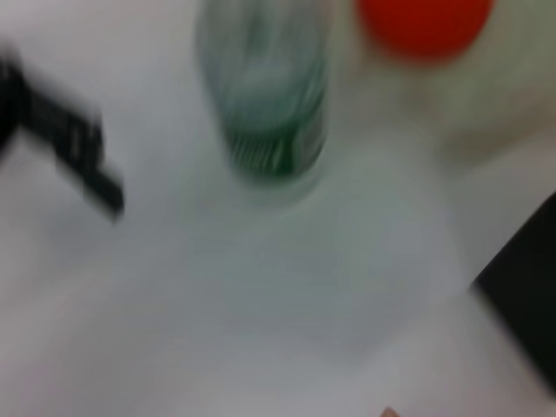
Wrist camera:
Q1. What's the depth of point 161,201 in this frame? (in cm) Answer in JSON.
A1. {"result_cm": 35}

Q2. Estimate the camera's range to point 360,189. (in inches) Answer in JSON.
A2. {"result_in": 13}

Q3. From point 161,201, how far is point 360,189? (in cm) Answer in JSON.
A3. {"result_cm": 13}

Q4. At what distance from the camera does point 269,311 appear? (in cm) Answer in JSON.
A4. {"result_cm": 31}

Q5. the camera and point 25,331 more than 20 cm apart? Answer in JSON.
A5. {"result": true}

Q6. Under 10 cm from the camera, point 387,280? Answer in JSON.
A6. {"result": false}

